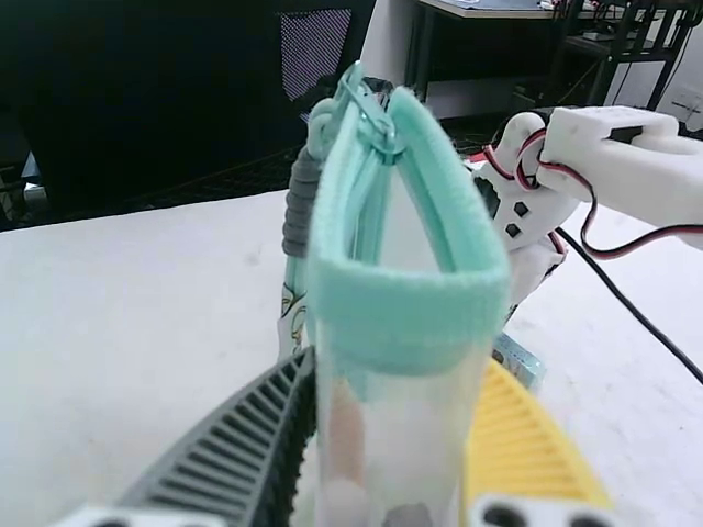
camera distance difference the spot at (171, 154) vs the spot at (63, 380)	34 centimeters
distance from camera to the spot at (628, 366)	33 centimeters
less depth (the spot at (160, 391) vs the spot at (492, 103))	The spot at (160, 391)
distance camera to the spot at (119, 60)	56 centimeters
